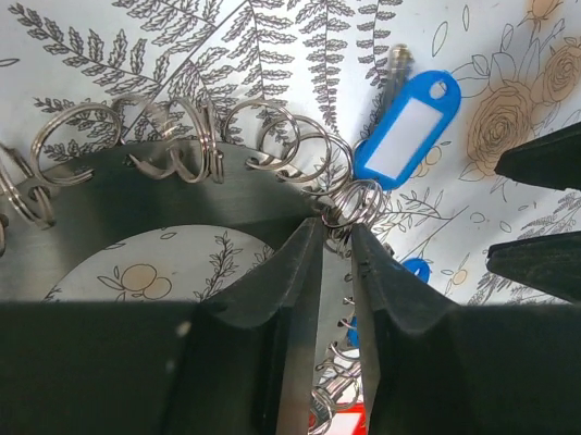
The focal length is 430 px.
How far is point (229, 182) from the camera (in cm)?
13.3
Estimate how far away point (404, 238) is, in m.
0.184
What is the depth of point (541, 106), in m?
0.195
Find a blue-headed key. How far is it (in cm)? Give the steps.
Location: (421, 111)
Endpoints: (372, 178), (448, 74)
Span in pixels = sqrt((448 - 372)**2 + (178 - 74)**2) = 129 px
Real span ~ 4.6 cm
Distance = focal length * real span / span in pixels = 430 * 4.6 / 129 = 15.3 cm
